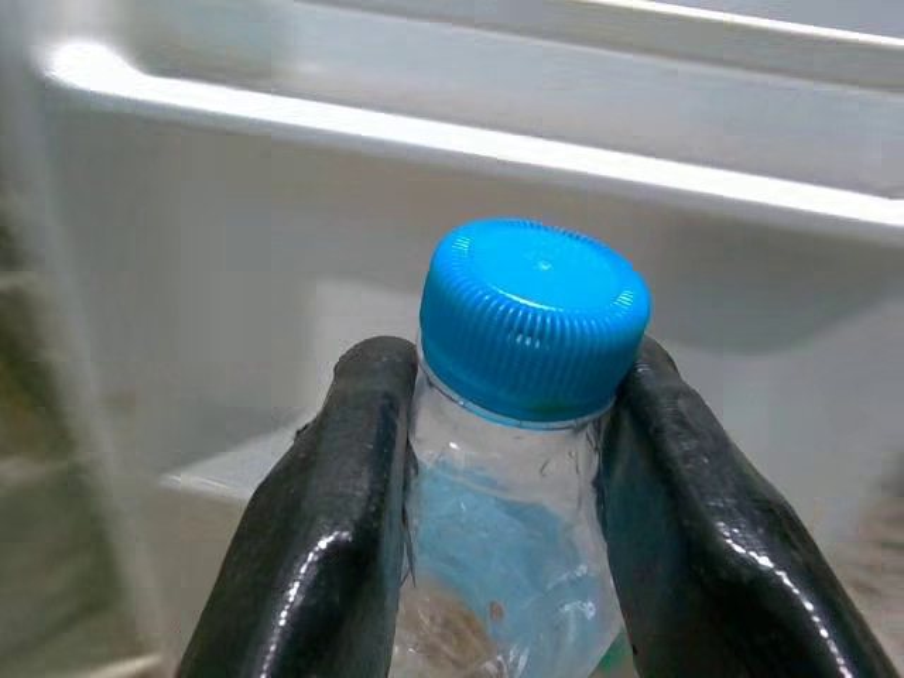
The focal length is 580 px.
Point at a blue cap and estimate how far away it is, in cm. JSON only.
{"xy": [536, 318], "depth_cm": 6.9}
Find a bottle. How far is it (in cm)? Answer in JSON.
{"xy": [500, 537], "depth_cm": 9.1}
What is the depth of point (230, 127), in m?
0.195
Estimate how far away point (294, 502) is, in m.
0.060
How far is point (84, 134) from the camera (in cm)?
19.6
